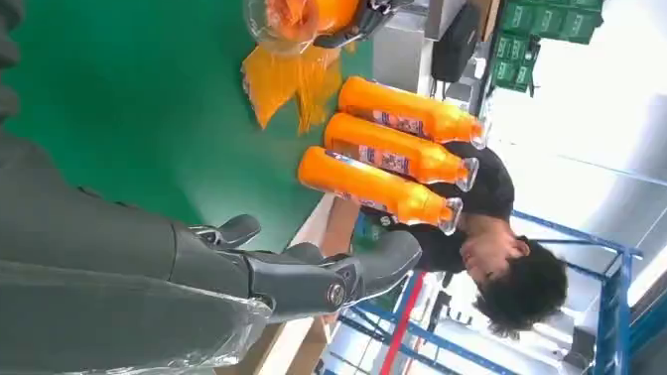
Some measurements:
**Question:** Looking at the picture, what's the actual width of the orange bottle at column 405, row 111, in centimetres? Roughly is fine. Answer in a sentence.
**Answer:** Side to side, the width of the orange bottle at column 405, row 111 is about 7 centimetres.

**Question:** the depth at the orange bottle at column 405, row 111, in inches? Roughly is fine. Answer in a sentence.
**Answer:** The depth of the orange bottle at column 405, row 111 is 31 inches.

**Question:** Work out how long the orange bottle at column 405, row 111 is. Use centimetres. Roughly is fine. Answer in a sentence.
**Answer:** At full length, the orange bottle at column 405, row 111 measures close to 27 centimetres.

